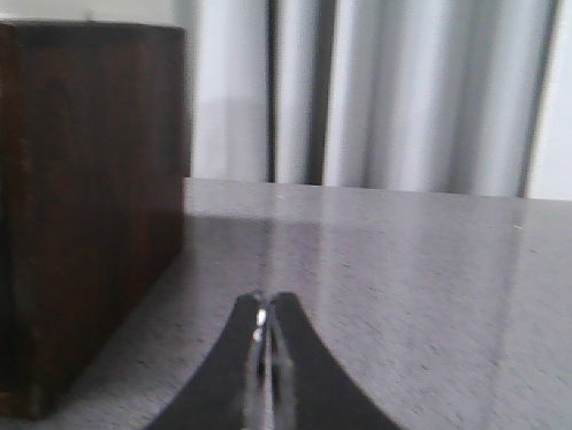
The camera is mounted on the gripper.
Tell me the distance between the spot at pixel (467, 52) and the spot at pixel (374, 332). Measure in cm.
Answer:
It comes to 46.5 centimeters.
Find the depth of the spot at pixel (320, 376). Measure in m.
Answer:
Depth: 0.082 meters.
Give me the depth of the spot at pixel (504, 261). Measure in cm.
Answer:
55.0 centimeters from the camera.
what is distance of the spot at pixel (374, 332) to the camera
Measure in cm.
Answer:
Approximately 41.5 centimeters.
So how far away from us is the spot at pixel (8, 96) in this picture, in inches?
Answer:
Somewhere near 10.0 inches.
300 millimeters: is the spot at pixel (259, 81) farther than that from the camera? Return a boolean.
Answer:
True
